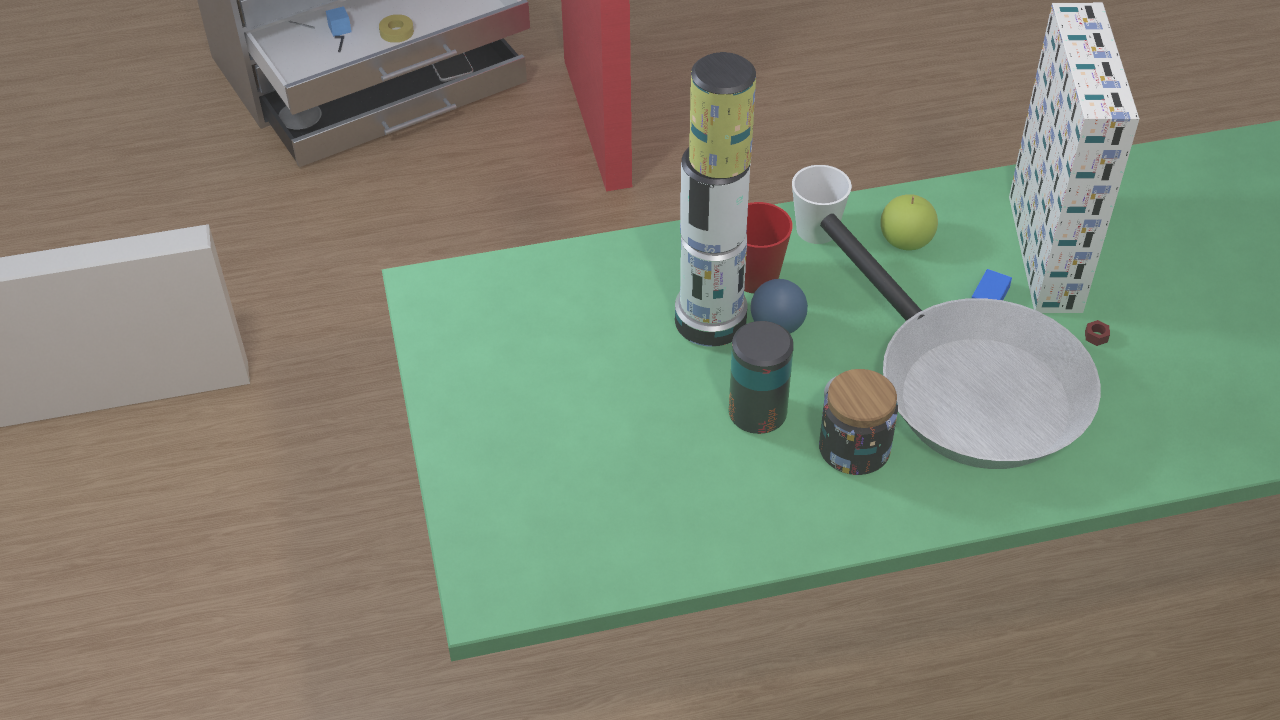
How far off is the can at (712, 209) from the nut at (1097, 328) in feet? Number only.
1.7

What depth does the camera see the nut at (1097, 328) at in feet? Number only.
6.2

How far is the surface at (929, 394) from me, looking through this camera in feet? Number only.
6.0

